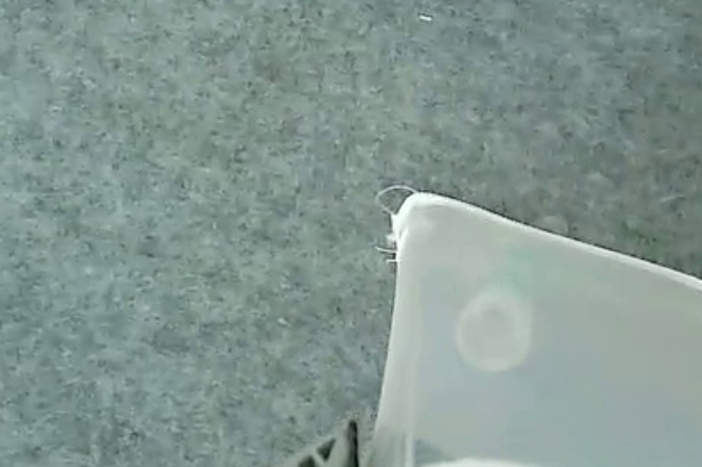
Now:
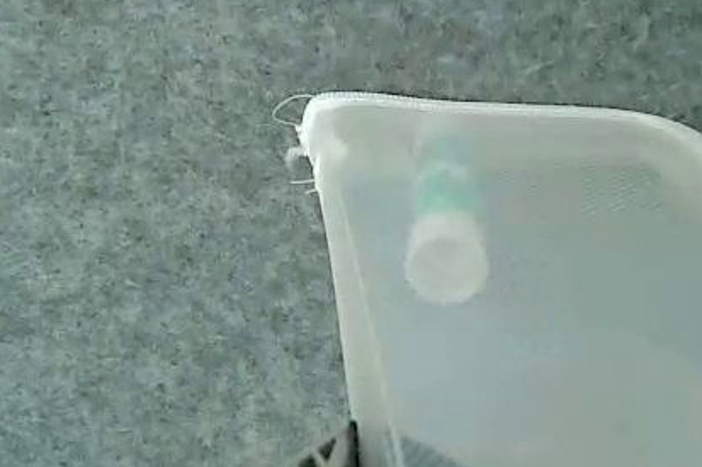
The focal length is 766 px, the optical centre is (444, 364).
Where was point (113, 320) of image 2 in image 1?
[260, 351]
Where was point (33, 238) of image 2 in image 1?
[205, 267]
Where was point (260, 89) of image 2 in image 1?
[428, 173]
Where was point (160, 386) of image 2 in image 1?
[291, 418]
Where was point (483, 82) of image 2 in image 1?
[622, 201]
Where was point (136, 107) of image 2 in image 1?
[317, 170]
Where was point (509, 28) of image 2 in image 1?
[650, 159]
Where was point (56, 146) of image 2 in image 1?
[241, 191]
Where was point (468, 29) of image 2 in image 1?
[616, 154]
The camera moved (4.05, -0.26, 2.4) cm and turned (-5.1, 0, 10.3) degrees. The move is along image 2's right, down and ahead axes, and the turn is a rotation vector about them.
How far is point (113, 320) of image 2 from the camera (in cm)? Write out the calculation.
In image 1: (260, 351)
Lens distortion: small
Without the rotation = (260, 351) rotated by (5.1, 0, -10.3) degrees = (254, 316)
Shift in x = 254 - 113 = 141 px
Pixels from centre = 254 - 444 = -190 px
Depth = (focal length * move right - pixels from centre * move ahead) / shift = (766 * 4.05 - (-190) * 2.4) / 141 = (3102.3 - (-456)) / 141 = 3558.3 / 141 = 25.2 cm
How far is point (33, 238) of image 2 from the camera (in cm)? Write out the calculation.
In image 1: (205, 267)
Lens distortion: small
Without the rotation = (205, 267) rotated by (5.1, 0, -10.3) degrees = (182, 242)
Shift in x = 182 - 33 = 149 px
Pixels from centre = 182 - 444 = -262 px
Depth = (focal length * move right - pixels from centre * move ahead) / shift = (766 * 4.05 - (-262) * 2.4) / 149 = (3102.3 - (-628.8)) / 149 = 3731.1 / 149 = 25.0 cm
